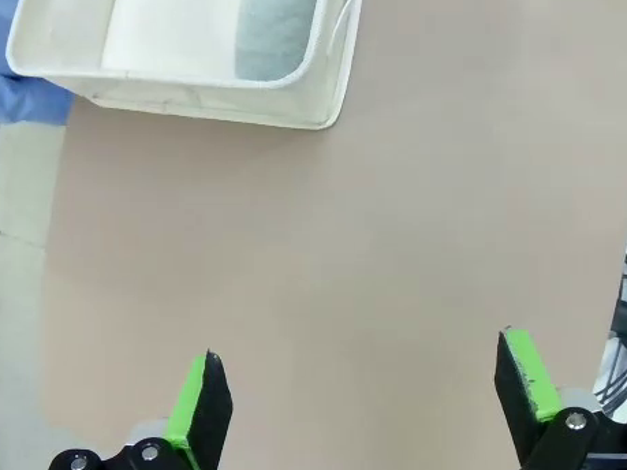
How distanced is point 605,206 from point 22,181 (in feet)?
5.59

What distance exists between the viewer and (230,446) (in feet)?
1.57

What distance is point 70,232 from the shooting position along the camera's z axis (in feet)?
1.64

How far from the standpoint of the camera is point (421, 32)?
433 mm

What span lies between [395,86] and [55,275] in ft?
1.37

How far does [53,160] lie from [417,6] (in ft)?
4.69

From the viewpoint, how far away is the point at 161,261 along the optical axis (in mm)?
483

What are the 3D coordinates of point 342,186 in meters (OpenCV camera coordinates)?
(0.026, -0.044, 0.450)

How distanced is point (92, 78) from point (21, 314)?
4.964ft

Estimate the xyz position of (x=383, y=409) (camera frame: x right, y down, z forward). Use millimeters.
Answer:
(66, 166, 450)

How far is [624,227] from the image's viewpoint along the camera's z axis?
40.5 centimetres

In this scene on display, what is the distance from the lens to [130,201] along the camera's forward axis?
19.17 inches

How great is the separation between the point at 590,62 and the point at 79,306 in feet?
1.93

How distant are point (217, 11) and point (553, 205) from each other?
37.8cm

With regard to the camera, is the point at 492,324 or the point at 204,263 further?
the point at 204,263

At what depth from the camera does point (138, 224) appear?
0.49 m

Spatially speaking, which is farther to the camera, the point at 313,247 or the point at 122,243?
the point at 122,243

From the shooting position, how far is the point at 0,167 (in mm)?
1533

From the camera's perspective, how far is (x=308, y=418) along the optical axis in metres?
0.46

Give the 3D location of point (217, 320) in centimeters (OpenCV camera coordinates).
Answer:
(-9.3, 8.4, 47.4)
